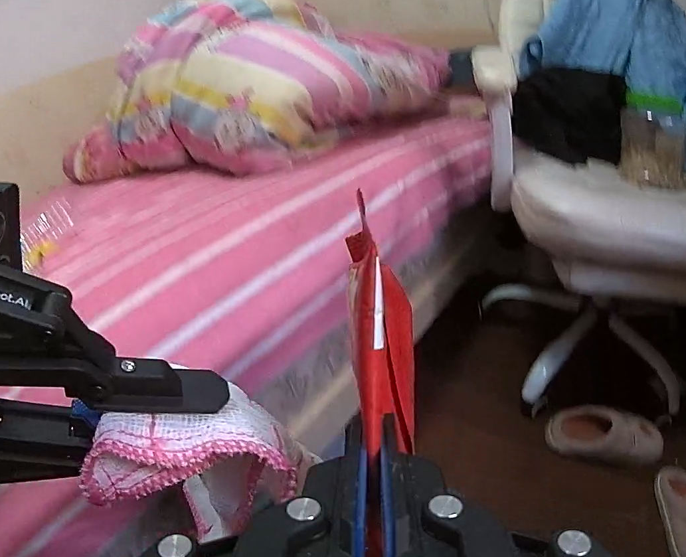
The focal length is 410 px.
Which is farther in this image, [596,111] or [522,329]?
[522,329]

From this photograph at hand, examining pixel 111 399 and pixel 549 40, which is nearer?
pixel 111 399

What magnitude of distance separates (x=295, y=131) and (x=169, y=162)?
0.388m

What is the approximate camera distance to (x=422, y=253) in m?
0.741

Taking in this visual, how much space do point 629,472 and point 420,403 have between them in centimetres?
47.4

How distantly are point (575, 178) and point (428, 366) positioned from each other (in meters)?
0.545

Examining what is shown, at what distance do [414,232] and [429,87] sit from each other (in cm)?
63.5

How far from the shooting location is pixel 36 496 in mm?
240

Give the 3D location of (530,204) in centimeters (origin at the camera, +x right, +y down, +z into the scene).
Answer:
(27.9, -11.9, 56.8)

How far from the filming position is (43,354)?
0.331 feet

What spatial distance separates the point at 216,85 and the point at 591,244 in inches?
27.46

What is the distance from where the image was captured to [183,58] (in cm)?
74.5

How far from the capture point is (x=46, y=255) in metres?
0.548

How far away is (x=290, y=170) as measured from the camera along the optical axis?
2.358 ft

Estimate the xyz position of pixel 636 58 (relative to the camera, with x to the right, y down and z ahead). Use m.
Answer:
(0.699, -0.578, 0.714)

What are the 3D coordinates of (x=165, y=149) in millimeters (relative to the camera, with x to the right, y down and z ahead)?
(-408, -306, 855)

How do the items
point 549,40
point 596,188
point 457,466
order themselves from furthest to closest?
point 549,40 → point 457,466 → point 596,188

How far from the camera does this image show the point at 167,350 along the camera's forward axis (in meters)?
0.377

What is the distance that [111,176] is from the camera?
1071 mm

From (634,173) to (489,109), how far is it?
0.317 metres

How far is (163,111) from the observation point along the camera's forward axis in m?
0.783

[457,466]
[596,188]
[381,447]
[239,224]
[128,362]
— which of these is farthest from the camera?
[457,466]

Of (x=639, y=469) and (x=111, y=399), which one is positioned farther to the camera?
(x=639, y=469)
